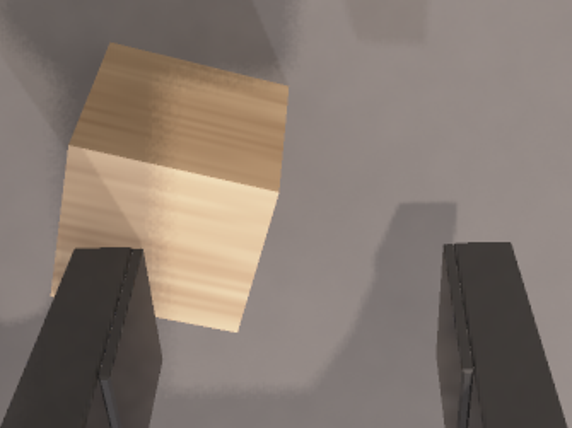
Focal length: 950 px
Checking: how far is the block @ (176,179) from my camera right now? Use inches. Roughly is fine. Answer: 5 in from the camera.
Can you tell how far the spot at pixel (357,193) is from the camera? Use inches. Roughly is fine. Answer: It's roughly 7 in from the lens.
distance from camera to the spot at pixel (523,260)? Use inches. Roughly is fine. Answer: Roughly 7 in from the viewpoint.
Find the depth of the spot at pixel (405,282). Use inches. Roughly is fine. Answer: I'd estimate 7 in.
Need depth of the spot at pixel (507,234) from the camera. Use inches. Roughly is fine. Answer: It's roughly 7 in from the lens.
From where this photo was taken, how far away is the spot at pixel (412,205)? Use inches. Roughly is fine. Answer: Roughly 7 in from the viewpoint.
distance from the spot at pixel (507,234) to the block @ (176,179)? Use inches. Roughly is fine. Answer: That's roughly 3 in.
